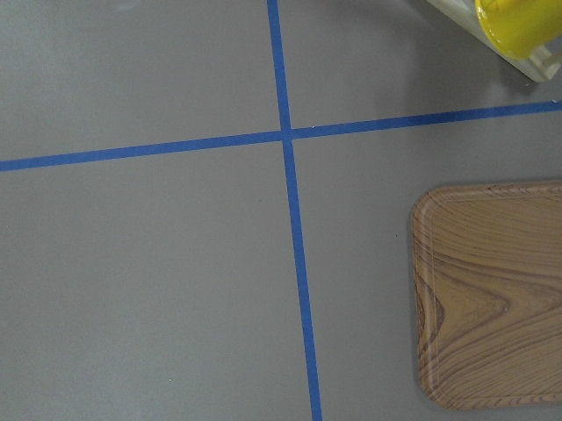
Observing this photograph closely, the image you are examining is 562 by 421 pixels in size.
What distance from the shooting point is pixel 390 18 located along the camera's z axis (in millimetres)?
405

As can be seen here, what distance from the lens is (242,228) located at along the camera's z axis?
41.5 centimetres

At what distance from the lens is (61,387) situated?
0.423 m

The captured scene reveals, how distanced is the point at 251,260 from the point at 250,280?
2.0 centimetres

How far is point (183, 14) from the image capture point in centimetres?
40.9

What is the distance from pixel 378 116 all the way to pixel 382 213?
9.8 centimetres

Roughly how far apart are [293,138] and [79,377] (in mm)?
332

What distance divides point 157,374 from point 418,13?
451mm

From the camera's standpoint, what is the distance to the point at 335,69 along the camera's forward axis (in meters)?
0.408

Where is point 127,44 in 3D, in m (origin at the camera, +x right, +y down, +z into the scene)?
(-0.155, -0.170, 0.411)

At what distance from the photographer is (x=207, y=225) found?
415mm

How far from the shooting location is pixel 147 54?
0.411m

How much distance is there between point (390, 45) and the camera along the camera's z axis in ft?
1.330

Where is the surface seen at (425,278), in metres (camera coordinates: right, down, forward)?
(0.142, 0.065, 0.402)

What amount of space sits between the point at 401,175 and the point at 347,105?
0.292 ft

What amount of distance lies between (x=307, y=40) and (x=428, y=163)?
0.172 metres

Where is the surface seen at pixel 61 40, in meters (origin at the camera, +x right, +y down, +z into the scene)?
(-0.223, -0.175, 0.412)

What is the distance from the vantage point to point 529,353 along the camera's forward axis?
1.313ft
